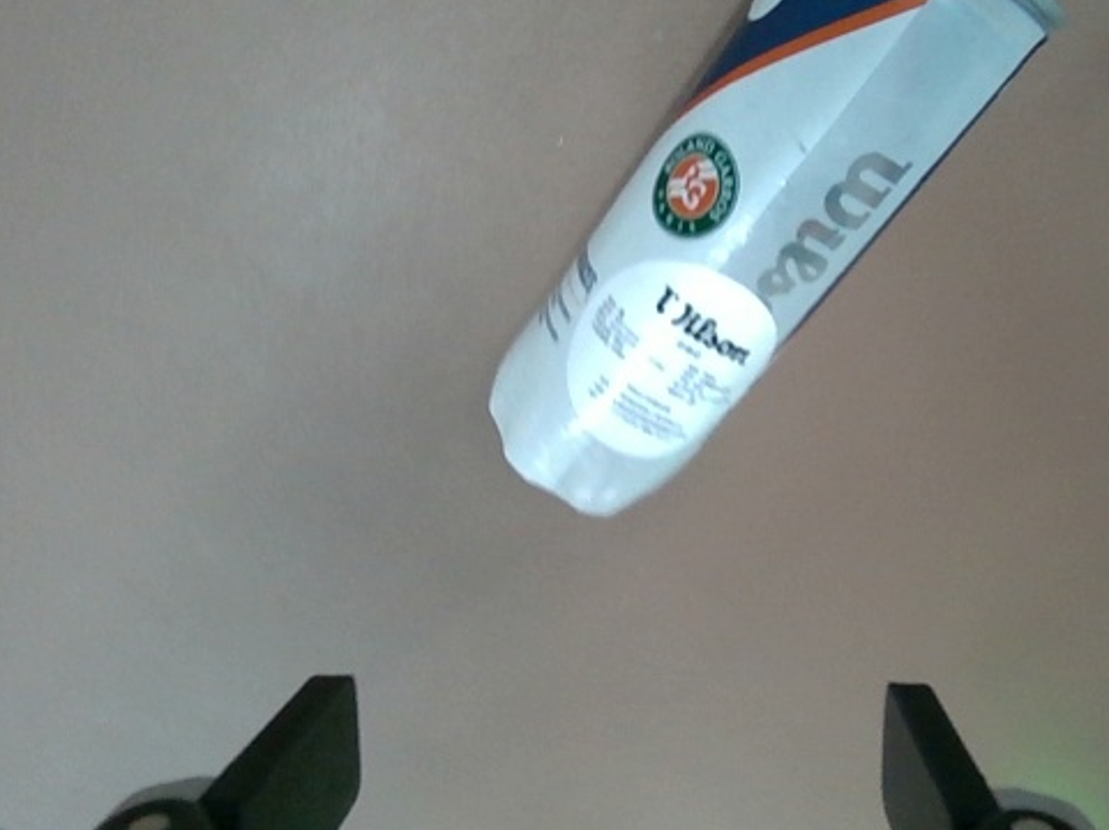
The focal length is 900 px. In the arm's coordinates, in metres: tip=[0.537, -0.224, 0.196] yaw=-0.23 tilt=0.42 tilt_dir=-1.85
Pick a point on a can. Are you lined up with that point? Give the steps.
Can: pixel (893, 19)
Where the gripper would land: (651, 385)
Error right in the picture ≈ 0.066 m
Error up in the picture ≈ 0.106 m
Picture right, in the arm's axes = (cos(yaw), sin(yaw)) = (cos(-0.23), sin(-0.23)) = (0.974, -0.228)
Picture up, in the arm's axes = (-sin(yaw), cos(yaw)) = (0.228, 0.974)
Move = error right · picture right + error up · picture up = 0.066 · (0.974, -0.228) + 0.106 · (0.228, 0.974) = (0.088, 0.088) m
New position = tip + move = (0.537, -0.224) + (0.088, 0.088) = (0.625, -0.136) m
Distance to move = √(0.088² + 0.088²) = 0.124 m
Lined up (within 0.02 m)? 0.124 ≥ 0.02, so no
